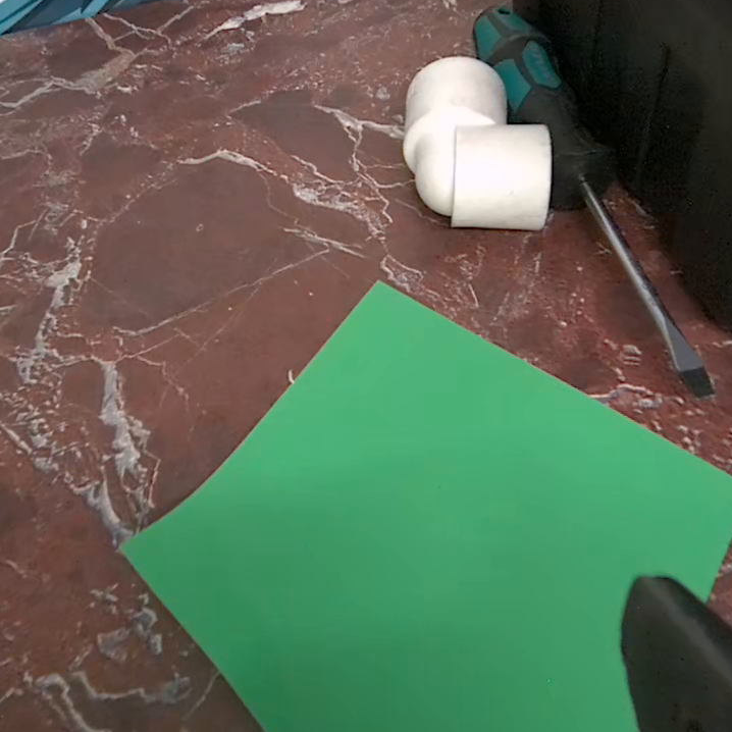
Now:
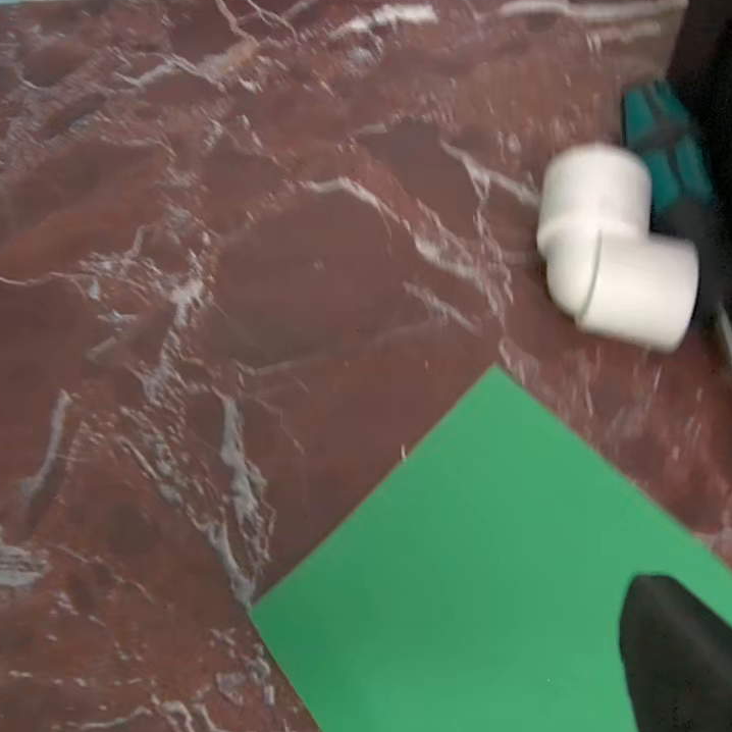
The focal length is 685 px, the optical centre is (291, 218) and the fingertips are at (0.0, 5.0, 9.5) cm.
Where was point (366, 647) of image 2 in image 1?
[261, 570]
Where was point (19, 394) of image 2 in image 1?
out of view
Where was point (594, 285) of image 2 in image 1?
[456, 174]
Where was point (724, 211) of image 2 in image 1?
[572, 96]
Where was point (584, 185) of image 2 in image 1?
[436, 89]
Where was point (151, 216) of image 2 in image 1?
[28, 215]
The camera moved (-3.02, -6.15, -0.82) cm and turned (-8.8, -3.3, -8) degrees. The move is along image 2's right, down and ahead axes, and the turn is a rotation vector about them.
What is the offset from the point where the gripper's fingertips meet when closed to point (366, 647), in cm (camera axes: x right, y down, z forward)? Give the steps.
In image 1: (261, 570)
Lens distortion: small
Corrected for the turn = (261, 570) rotated by (8.8, 3.3, 8) degrees = (263, 441)
Shift in y = 441 − 647 = -206 px
Pixels from centre = 441 − 218 = 223 px
Depth = (focal length × move down − pixels from centre × move ahead) ÷ shift = (685 × (-6.15) − 223 × (-0.82)) ÷ (-206) = (-4212.75 − (-182.86)) ÷ (-206) = -4029.89 ÷ (-206) = 19.6 cm
Right of the camera ≈ 2.1 cm
Down from the camera ≈ 11.5 cm
Offset = (right, down, depth) − fingertips = (2.1, 11.5, 19.6) − (0.0, 5.0, 9.5) = (2.1, 6.5, 10.1) cm
Between the fingers? no
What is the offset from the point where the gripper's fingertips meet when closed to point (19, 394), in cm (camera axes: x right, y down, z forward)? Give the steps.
In image 1: out of view, so can't triangulate
Estimated depth ≈ 26.8 cm
Right of the camera ≈ -10.6 cm
Down from the camera ≈ 6.5 cm
Offset = (right, down, depth) − fingertips = (-10.6, 6.5, 26.8) − (0.0, 5.0, 9.5) = (-10.6, 1.5, 17.3) cm
Between the fingers? no
